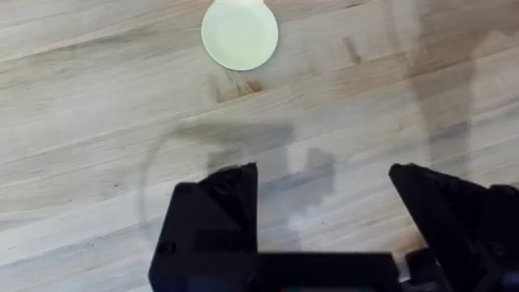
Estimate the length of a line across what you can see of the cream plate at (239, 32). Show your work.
Physical size ≈ 11.5 cm
Opposite edges: (201, 35), (278, 35)
Size in pixels = 278 − 201 = 77 px
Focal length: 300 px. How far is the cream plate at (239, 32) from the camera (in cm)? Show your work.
Depth = focal length × physical size / size in pixels = 300 × 11.5 / 77 = 44.8 cm
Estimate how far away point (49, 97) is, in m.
0.42
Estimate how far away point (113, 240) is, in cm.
43.4
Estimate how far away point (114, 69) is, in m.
0.43
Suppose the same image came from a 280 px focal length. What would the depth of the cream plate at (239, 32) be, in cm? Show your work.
Depth = focal length × physical size / size in pixels = 280 × 11.5 / 77 = 41.8 cm
